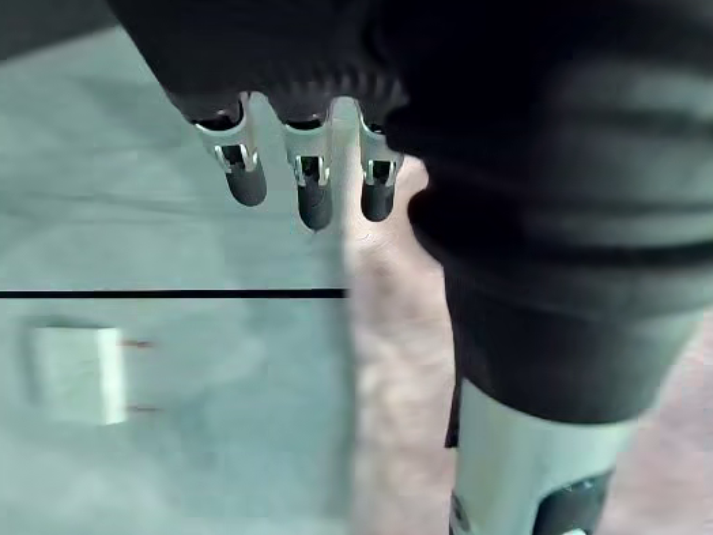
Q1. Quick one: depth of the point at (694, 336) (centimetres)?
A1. Approximately 21.2 cm.

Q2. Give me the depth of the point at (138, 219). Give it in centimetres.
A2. Approximately 34.9 cm.

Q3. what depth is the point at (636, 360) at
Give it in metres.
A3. Approximately 0.063 m.

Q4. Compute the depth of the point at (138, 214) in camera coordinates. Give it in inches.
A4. Approximately 13.7 in.

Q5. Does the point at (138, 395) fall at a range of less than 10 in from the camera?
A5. No.

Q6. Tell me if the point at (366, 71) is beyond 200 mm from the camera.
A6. No.

